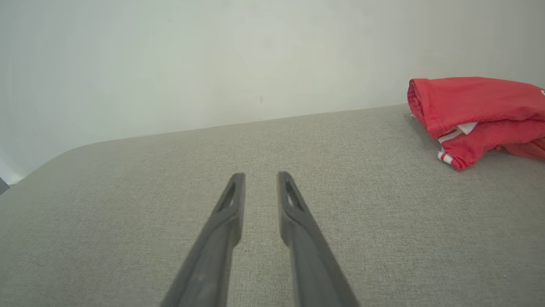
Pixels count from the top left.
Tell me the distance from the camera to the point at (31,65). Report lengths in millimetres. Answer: Depth: 662 mm.
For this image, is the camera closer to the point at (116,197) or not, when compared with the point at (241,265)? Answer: nope
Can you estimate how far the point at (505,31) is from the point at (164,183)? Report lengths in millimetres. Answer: The distance is about 766 mm.
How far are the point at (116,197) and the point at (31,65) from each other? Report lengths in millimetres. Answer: I'd say 696 mm.
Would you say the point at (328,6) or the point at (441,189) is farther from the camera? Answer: Looks like the point at (328,6).
